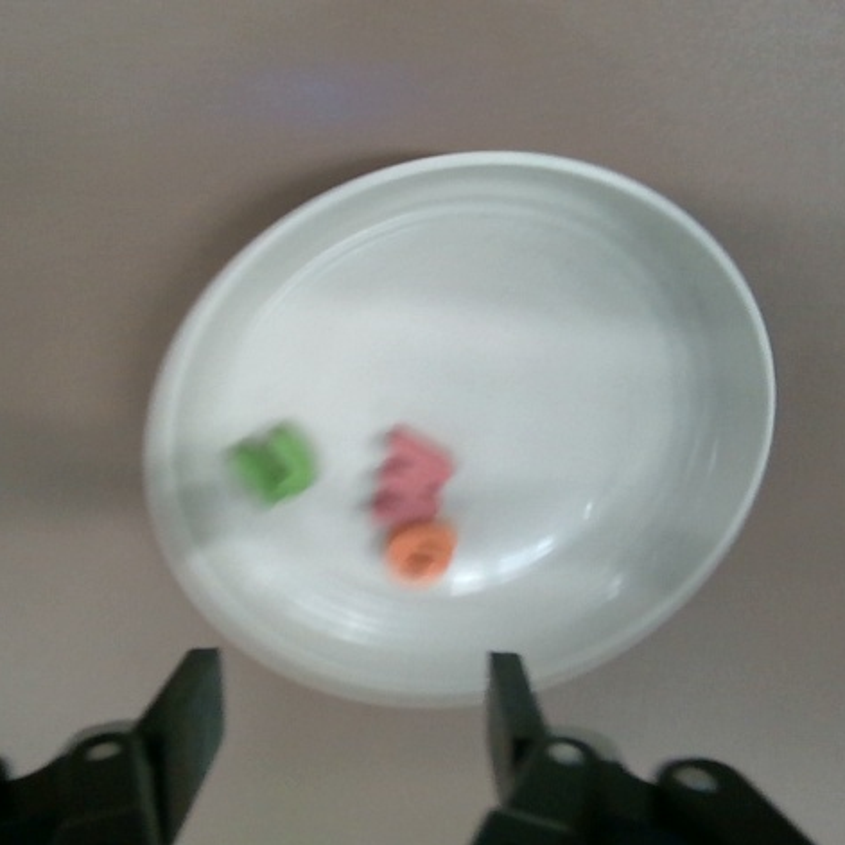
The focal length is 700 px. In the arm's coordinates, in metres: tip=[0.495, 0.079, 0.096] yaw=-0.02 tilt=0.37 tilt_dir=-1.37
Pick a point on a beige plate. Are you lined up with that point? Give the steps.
Beige plate: pixel (544, 270)
Going straight down, the gripper lands at: (348, 481)
Gap right in the picture ≈ 0.064 m
Gap up in the picture ≈ 0.074 m
Picture right, in the arm's axes = (cos(yaw), sin(yaw)) = (cos(-0.02), sin(-0.02)) = (1.000, -0.020)
Picture up, in the arm's axes = (-sin(yaw), cos(yaw)) = (0.020, 1.000)
Move = gap right × picture right + gap up × picture up = 0.064 × (1.000, -0.020) + 0.074 × (0.020, 1.000) = (0.065, 0.073) m
New position = tip + move = (0.495, 0.079) + (0.065, 0.073) = (0.560, 0.152) m
Length of the move = √(0.065² + 0.073²) = 0.098 m
Lined up (within 0.02 m)? 0.098 ≥ 0.02, so no
